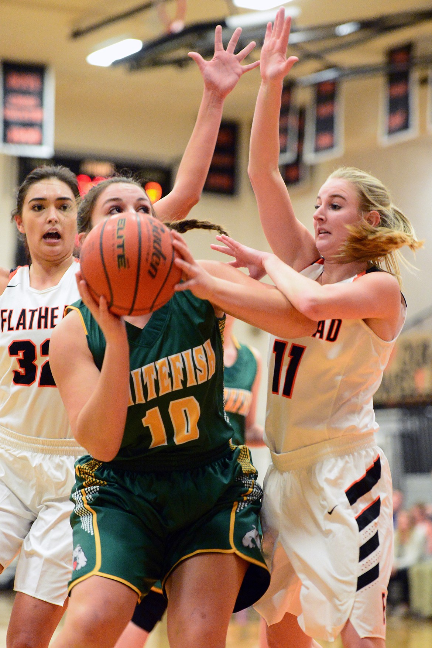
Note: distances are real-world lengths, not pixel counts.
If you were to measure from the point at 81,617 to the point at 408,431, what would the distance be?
39.8 feet

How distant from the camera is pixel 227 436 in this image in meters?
5.70

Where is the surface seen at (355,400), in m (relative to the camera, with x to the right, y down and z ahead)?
(0.52, 0.28, 5.89)

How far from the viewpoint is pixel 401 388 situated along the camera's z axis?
61.5 ft

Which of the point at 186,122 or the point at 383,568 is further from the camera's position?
the point at 186,122

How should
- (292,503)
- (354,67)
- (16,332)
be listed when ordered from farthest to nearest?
(354,67), (16,332), (292,503)

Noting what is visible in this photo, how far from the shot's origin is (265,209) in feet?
21.0

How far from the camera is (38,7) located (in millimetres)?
17922

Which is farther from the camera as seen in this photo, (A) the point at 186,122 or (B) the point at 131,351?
(A) the point at 186,122

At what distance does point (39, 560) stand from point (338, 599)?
157 cm

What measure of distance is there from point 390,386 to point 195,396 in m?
13.8

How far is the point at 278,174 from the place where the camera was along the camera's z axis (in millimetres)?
6434

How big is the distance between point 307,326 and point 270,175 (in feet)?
3.44

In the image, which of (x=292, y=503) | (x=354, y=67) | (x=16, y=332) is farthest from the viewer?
(x=354, y=67)

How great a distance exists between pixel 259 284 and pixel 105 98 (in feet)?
59.2

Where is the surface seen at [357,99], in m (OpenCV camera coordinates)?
(1.94, -3.08, 21.66)

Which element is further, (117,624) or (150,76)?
(150,76)

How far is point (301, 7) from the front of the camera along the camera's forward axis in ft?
58.4

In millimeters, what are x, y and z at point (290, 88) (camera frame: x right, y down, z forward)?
(969, -3068, 20578)

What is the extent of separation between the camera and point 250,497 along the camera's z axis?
19.0ft

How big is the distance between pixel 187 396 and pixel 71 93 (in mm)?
18017

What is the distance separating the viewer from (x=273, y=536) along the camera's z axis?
19.6 ft

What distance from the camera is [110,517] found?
5.25 metres
